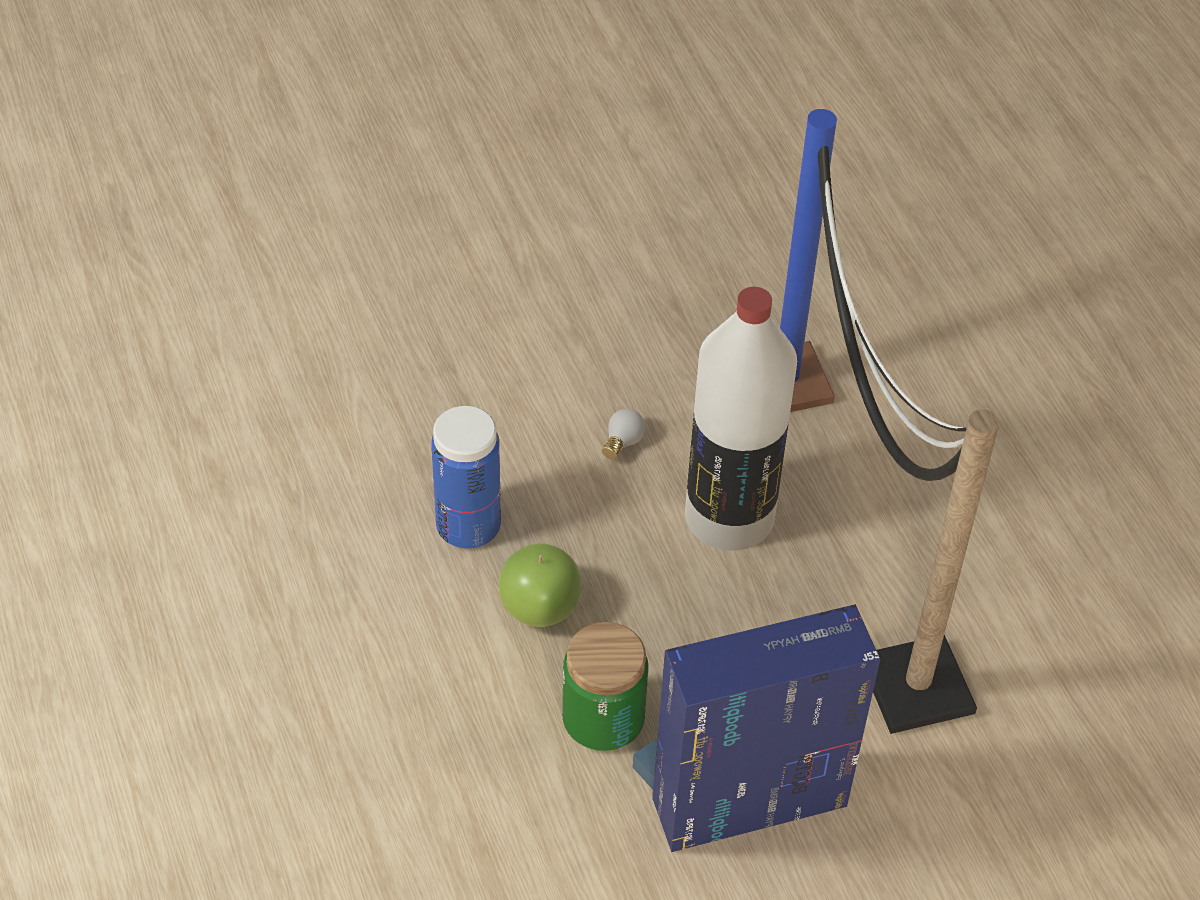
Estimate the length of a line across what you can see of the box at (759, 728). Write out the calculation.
Real span ≈ 18.8 cm
Edge pixels: (656, 754), (870, 702)
Apparent span = √((870 − 656)² + (754 − 702)²) = 220 px
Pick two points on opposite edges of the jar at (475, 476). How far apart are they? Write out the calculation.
Real span ≈ 6.1 cm
Edge pixels: (433, 477), (499, 476)
Apparent span = √((499 − 433)² + (477 − 476)²) = 66 px
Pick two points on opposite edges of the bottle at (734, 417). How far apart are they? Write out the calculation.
Real span ≈ 8.5 cm
Edge pixels: (694, 413), (788, 423)
Apparent span = √((788 − 694)² + (423 − 413)²) = 95 px
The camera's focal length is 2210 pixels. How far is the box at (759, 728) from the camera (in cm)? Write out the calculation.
Depth = focal length × real span ÷ apparent span = 2210 × 18.8 ÷ 220 = 188.9 cm
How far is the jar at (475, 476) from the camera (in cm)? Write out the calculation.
Depth = focal length × real span ÷ apparent span = 2210 × 6.1 ÷ 66 = 204.3 cm
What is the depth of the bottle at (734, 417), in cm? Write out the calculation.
Depth = focal length × real span ÷ apparent span = 2210 × 8.5 ÷ 95 = 197.7 cm
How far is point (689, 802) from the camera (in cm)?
186.7
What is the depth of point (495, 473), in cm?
205.6
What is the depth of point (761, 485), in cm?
206.2
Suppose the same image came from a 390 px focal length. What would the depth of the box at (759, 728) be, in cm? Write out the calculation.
Depth = focal length × real span ÷ apparent span = 390 × 18.8 ÷ 220 = 33.3 cm
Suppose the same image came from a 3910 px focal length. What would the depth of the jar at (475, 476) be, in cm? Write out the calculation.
Depth = focal length × real span ÷ apparent span = 3910 × 6.1 ÷ 66 = 361.4 cm
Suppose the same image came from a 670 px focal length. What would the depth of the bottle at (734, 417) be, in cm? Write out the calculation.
Depth = focal length × real span ÷ apparent span = 670 × 8.5 ÷ 95 = 59.9 cm
